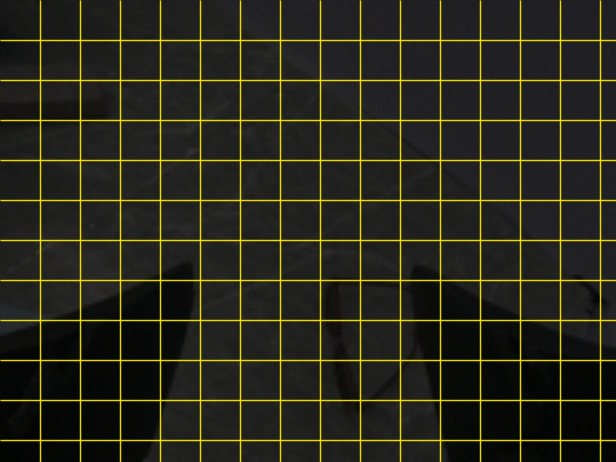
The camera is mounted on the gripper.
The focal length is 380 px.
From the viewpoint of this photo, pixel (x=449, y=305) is 10.8 cm away.
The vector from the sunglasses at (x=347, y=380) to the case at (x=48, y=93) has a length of 49.1 cm.
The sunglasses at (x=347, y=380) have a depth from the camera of 40.4 cm.
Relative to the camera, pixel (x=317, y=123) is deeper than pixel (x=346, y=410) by 21.9 cm.
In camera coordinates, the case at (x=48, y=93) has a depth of 45.8 cm.
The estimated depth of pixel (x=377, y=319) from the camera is 47.6 cm.
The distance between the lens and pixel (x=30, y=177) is 43.4 cm.
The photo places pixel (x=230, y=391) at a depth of 38.4 cm.
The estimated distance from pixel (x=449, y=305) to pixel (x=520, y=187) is 59.0 cm.
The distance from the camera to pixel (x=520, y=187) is 61.1 cm.
